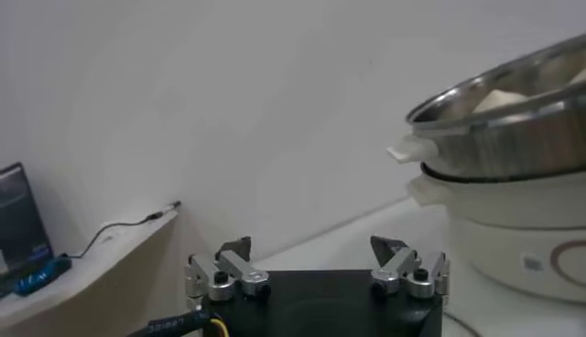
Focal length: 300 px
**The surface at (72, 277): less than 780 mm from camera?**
yes

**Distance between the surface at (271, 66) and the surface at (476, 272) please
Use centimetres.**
roughly 53.7 cm

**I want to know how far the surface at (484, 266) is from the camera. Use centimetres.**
roughly 35.3 cm

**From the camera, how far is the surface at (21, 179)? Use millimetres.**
roughly 693 mm

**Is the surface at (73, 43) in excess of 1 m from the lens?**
no

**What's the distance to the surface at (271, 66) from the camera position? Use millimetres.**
roughly 660 mm

